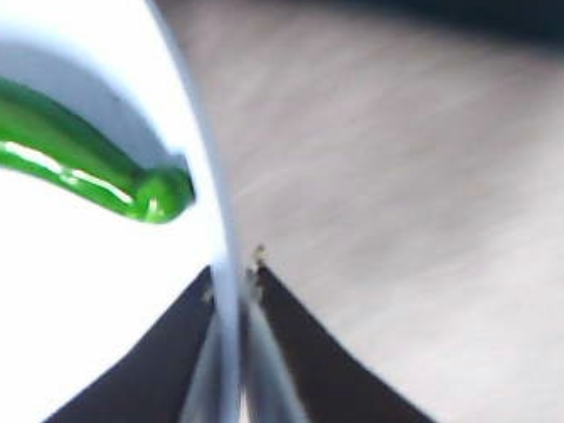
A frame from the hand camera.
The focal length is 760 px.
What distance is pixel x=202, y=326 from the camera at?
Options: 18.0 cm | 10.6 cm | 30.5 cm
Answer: 10.6 cm
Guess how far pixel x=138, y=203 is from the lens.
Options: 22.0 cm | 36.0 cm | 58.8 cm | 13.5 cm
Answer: 13.5 cm
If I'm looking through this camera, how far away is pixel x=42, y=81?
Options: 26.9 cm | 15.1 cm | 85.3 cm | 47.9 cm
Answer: 15.1 cm
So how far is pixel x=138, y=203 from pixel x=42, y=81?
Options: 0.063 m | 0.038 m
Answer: 0.038 m
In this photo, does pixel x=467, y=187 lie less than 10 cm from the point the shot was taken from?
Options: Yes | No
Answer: No
